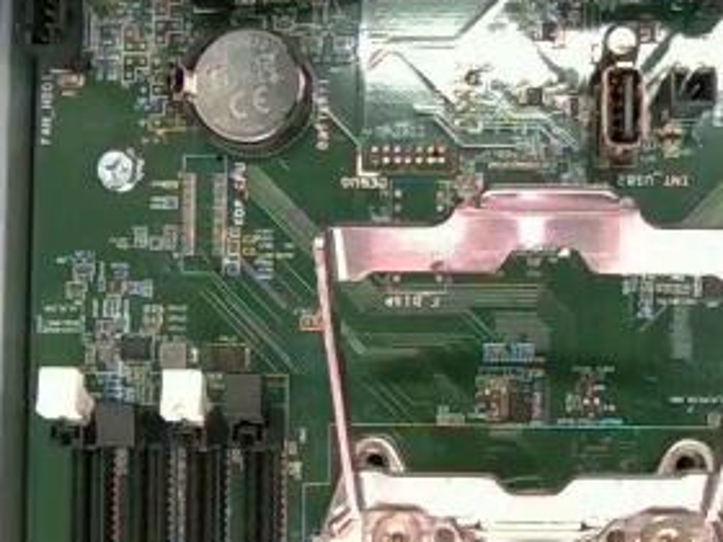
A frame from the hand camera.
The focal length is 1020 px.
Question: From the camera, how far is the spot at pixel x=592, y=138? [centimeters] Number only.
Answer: 18.1

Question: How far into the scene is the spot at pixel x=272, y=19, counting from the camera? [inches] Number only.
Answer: 7.5

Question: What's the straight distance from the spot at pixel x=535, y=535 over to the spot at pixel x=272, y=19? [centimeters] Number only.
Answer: 10.3

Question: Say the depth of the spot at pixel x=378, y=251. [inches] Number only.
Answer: 5.3

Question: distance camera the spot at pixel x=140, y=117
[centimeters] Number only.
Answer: 19.2

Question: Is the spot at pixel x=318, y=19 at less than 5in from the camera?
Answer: nope

